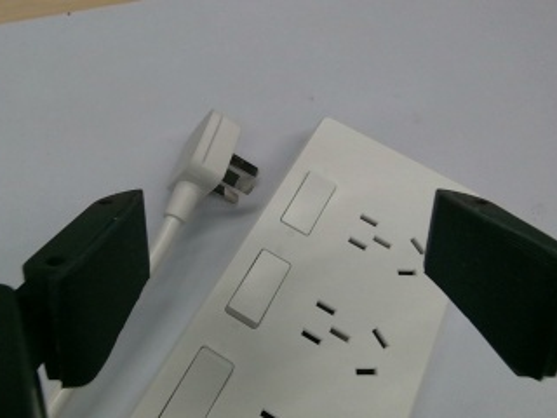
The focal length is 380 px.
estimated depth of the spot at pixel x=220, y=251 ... 0.178 m
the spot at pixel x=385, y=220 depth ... 0.168 m
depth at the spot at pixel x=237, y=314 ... 0.142 m
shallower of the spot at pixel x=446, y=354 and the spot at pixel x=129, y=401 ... the spot at pixel x=129, y=401
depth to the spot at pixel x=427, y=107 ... 0.232 m
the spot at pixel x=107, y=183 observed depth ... 0.184 m
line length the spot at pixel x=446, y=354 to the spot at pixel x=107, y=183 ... 0.179 m
